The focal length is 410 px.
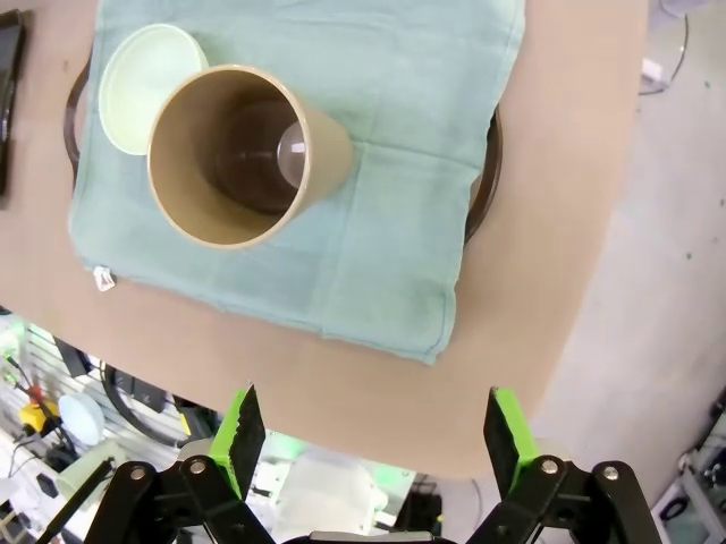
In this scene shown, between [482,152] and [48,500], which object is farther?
[48,500]

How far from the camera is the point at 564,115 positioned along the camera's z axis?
287 mm

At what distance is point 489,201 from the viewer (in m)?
0.28

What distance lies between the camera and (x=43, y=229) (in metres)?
0.40

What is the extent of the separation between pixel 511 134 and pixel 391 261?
14.2 centimetres

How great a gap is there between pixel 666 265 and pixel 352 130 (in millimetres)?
1253

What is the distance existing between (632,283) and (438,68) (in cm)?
117.4

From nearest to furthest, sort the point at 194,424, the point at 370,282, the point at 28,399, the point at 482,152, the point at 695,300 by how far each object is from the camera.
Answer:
the point at 482,152 < the point at 370,282 < the point at 194,424 < the point at 28,399 < the point at 695,300

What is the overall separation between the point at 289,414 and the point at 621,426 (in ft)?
4.64

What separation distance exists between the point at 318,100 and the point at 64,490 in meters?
0.81

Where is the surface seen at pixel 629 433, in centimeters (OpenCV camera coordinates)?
(100.3, 58.4, 128.5)

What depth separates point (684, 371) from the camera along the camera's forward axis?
1.18 m

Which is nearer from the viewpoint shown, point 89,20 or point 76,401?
point 89,20

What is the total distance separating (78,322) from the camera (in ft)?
1.41

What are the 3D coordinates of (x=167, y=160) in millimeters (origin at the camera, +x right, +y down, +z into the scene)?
(-105, -63, 191)

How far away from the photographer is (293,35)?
11.43 inches

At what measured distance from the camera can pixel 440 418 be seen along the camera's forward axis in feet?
1.27

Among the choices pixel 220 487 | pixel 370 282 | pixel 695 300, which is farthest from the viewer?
pixel 695 300

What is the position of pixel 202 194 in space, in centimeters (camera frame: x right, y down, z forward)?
(-9.7, -5.1, 22.4)

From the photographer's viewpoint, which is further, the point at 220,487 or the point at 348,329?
the point at 348,329

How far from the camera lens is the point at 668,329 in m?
1.15

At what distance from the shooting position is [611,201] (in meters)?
0.30

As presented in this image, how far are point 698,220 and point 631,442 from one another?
0.88 metres
